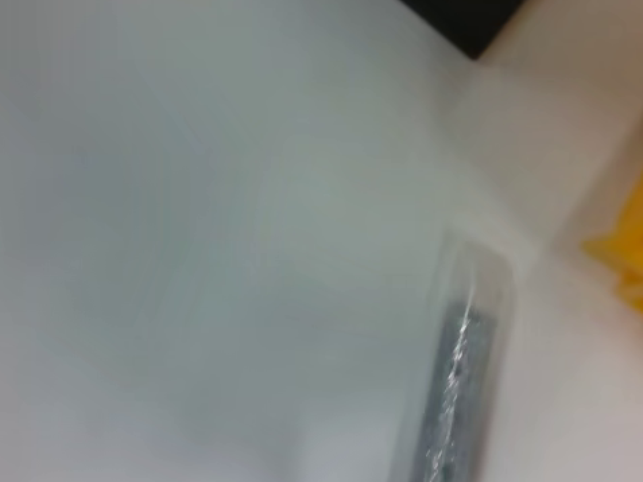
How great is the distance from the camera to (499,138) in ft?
0.805

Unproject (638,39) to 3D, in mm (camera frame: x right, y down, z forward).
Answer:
(96, -61, 251)

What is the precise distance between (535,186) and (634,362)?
58 millimetres

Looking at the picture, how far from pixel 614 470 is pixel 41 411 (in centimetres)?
16.3

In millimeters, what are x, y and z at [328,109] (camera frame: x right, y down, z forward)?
(2, -39, 243)

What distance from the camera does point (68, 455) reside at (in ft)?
0.752

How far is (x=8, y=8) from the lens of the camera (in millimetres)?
239

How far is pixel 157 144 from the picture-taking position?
239 mm

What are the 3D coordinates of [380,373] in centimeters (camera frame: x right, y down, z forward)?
(1.7, 3.8, 23.7)

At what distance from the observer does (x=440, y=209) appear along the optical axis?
0.796 feet

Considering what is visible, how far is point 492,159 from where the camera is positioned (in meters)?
0.245

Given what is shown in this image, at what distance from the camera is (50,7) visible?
9.45 inches

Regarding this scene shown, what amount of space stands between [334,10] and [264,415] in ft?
0.400

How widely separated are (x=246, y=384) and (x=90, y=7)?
0.120m

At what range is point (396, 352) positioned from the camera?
238 mm

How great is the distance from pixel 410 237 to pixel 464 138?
0.034 m

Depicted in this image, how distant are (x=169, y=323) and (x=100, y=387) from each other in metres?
0.026

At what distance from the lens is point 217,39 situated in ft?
0.796
